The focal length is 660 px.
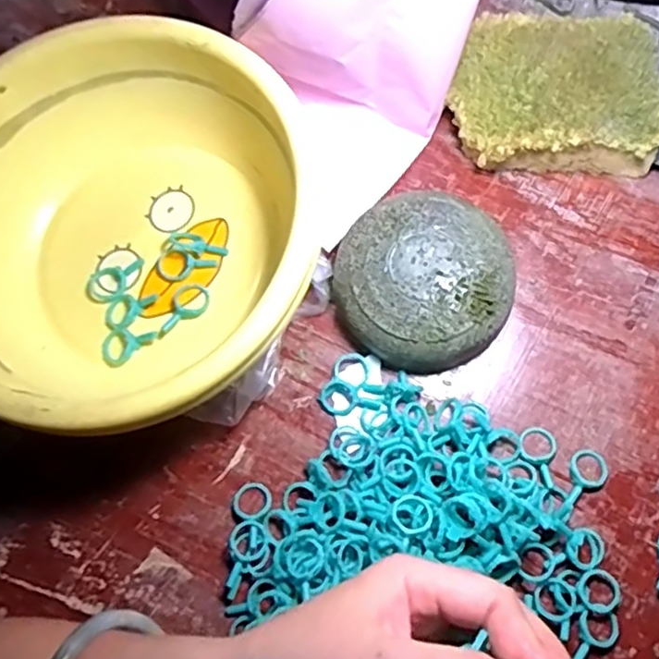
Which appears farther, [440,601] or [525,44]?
[525,44]

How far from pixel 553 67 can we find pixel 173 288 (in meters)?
0.269

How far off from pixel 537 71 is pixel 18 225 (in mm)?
334

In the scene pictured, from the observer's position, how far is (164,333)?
40.1cm

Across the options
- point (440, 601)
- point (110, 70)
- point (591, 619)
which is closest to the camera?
point (440, 601)

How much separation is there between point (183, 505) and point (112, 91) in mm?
255

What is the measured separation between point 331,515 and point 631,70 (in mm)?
321

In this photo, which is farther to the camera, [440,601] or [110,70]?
[110,70]

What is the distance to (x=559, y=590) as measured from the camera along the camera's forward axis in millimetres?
351

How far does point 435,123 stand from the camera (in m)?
0.423

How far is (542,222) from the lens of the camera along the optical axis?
0.413m

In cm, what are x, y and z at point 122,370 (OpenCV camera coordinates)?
(-12.4, 2.4, 40.3)

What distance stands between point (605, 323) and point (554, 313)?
3.1 cm

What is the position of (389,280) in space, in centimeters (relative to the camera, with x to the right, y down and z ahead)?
(3.5, -2.8, 37.6)

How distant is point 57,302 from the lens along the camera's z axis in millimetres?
418

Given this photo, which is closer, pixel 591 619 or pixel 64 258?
pixel 591 619

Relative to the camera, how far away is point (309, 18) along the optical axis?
337 millimetres

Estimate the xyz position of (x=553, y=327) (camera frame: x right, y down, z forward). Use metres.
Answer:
(0.138, -0.001, 0.397)

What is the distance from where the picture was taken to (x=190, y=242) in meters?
0.412

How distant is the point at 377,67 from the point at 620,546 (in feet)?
1.024

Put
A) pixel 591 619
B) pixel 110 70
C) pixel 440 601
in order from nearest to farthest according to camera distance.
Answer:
pixel 440 601, pixel 591 619, pixel 110 70

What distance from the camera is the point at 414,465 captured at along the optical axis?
36.5 centimetres

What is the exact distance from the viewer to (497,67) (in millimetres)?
405
